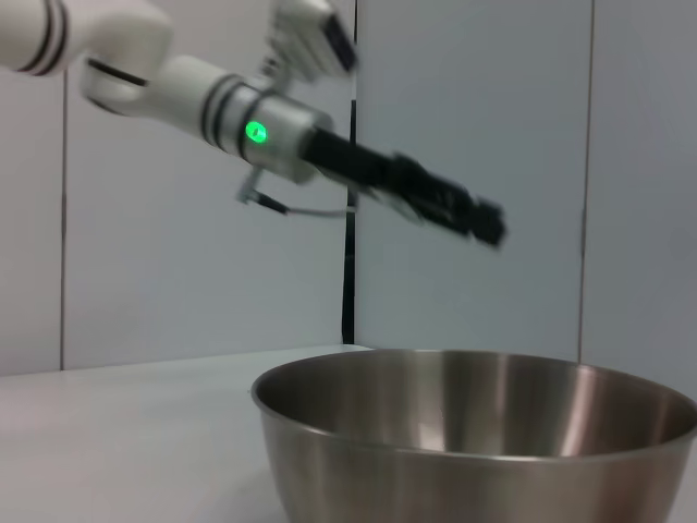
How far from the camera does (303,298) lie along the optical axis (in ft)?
3.291

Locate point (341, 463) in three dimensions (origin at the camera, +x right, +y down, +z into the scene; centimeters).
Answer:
(-0.6, 8.1, 26.8)

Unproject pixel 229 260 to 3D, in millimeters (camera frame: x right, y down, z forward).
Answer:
(-177, -3, 921)

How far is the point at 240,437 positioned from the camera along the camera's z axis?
55.2 cm

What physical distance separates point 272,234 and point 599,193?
46.1 cm

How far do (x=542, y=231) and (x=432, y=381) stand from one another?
0.364m

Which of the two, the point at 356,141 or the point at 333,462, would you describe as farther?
the point at 356,141

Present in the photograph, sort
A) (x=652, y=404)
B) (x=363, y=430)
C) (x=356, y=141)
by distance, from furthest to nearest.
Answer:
1. (x=356, y=141)
2. (x=363, y=430)
3. (x=652, y=404)

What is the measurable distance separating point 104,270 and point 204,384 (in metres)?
0.202

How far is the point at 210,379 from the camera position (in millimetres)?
771

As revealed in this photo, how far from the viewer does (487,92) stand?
0.811m

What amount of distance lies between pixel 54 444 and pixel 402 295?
54.3 cm

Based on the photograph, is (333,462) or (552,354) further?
(552,354)

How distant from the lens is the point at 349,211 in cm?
103.9

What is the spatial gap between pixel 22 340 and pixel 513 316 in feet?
1.889

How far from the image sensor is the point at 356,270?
1048 mm

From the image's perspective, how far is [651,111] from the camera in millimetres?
645

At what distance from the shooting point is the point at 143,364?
0.845m

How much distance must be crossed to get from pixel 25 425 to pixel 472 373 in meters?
0.381

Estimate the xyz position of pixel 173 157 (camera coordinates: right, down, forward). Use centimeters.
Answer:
(-23.6, -13.7, 85.9)

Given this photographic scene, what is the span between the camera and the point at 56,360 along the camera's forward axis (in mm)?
793

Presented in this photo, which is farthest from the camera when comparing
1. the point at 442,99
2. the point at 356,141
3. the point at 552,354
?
the point at 356,141

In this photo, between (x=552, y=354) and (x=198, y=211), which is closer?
(x=552, y=354)
